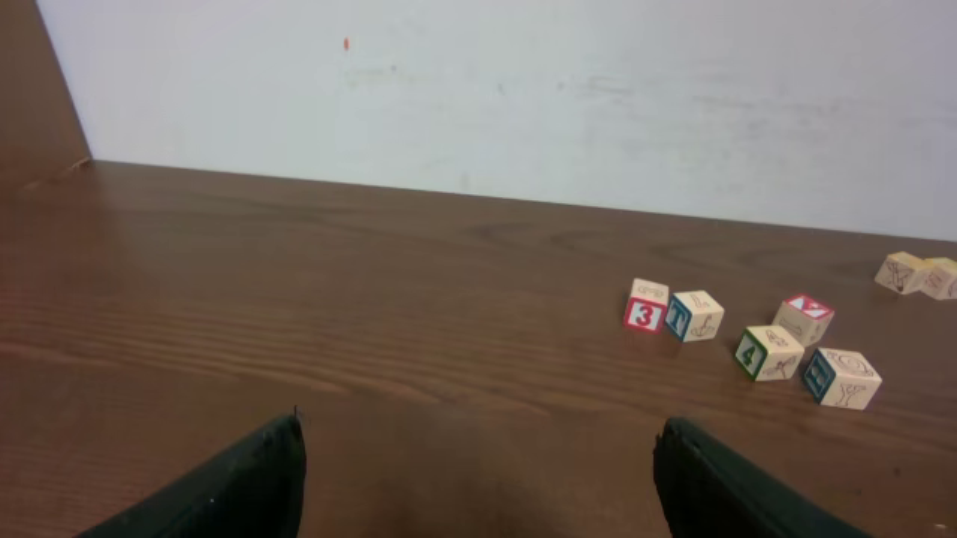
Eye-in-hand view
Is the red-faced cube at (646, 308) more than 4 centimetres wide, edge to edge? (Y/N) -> N.
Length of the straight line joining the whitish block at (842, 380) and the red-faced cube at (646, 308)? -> 14 centimetres.
